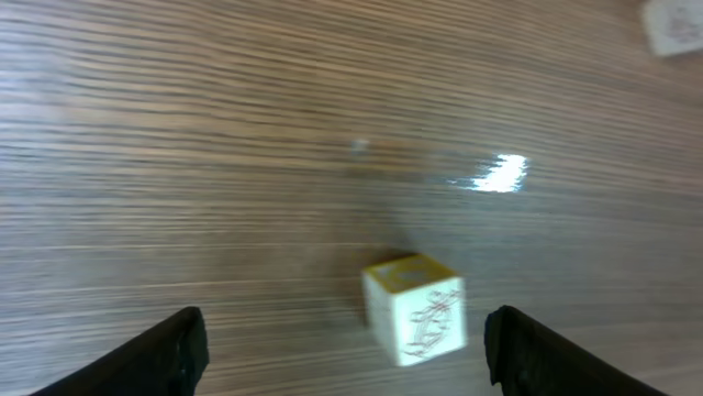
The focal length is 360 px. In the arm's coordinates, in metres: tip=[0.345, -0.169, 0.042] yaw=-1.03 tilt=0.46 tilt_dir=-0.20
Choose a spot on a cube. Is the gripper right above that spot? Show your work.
Cube: at (413, 287)
Spot straight below the gripper: (308, 266)
Gap right in the picture ≈ 0.033 m
Gap up in the picture ≈ -0.002 m
Picture right, in the arm's axes = (cos(yaw), sin(yaw)) = (cos(-1.03), sin(-1.03)) = (0.515, -0.857)
Picture up, in the arm's axes = (-sin(yaw), cos(yaw)) = (0.857, 0.515)
Move = gap right × picture right + gap up × picture up = 0.033 × (0.515, -0.857) + (-0.002) × (0.857, 0.515) = (0.015, -0.029) m
Target = tip + move = (0.345, -0.169) + (0.015, -0.029) = (0.360, -0.198) m
Length of the move = √(0.015² + (-0.029)²) = 0.033 m
Lined up (within 0.02 m)? 0.033 ≥ 0.02, so no
